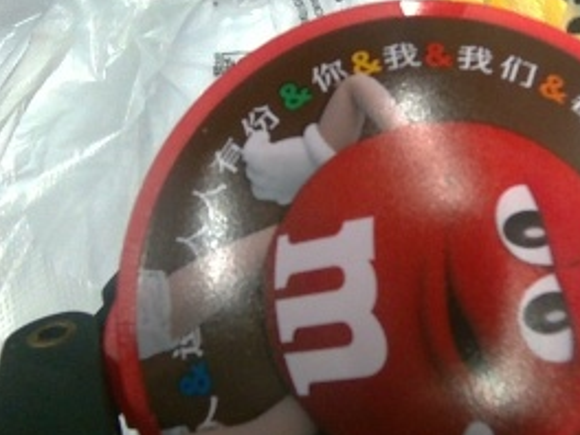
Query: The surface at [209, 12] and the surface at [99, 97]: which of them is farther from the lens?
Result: Farther: the surface at [209, 12]
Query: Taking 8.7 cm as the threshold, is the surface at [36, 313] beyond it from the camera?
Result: yes
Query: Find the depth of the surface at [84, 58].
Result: The depth is 14.9 cm.
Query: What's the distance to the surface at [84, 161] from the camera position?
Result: 14.0 cm or so.
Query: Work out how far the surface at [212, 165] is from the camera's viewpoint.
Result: The surface at [212, 165] sits about 4.6 cm away.
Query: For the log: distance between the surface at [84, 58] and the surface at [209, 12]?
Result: Around 6.0 cm, point to point.
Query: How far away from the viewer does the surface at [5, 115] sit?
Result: I'd estimate 14.1 cm.
